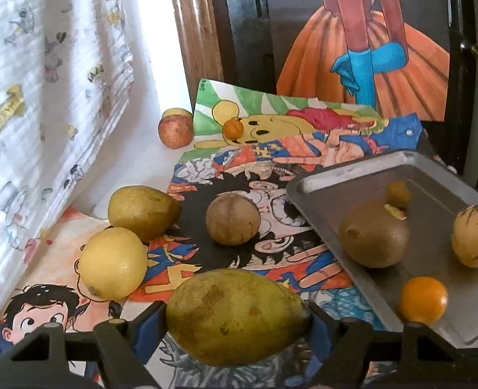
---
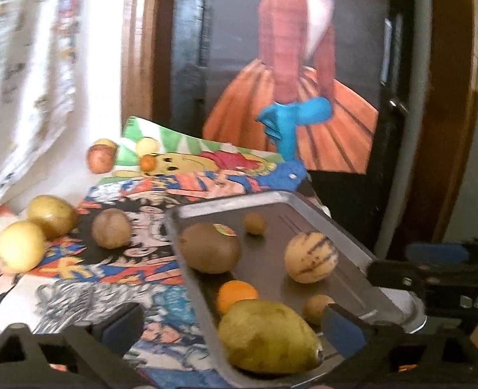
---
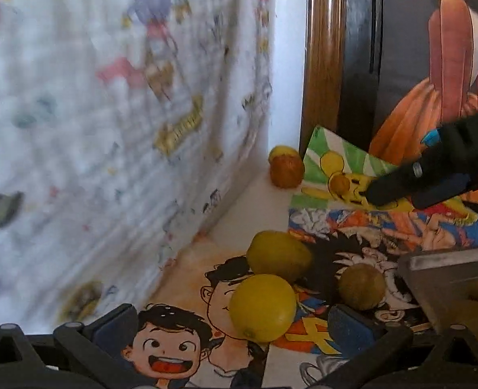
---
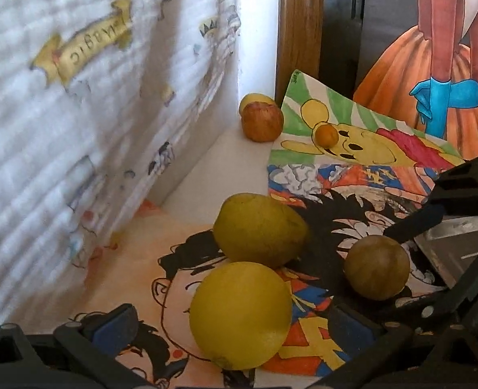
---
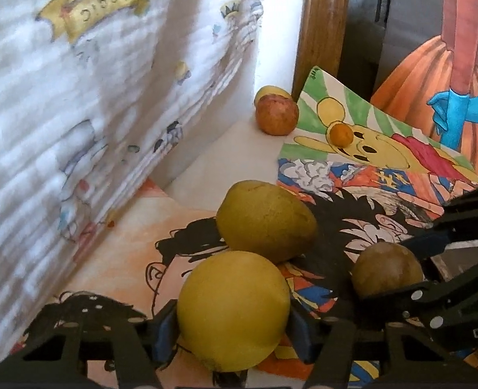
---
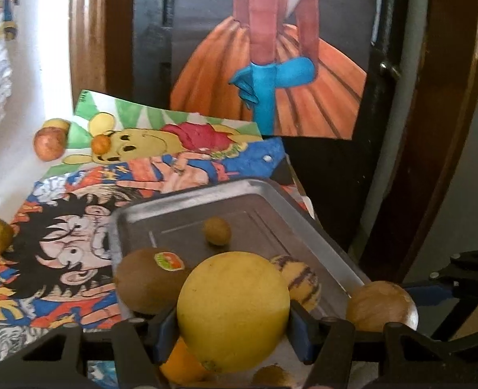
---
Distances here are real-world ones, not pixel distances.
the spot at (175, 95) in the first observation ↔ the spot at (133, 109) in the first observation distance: 12.9 cm
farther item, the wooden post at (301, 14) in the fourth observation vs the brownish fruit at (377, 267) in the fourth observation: The wooden post
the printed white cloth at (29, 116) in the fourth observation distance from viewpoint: 9.0 cm
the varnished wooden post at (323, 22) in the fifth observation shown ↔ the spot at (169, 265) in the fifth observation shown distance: 46.4 cm
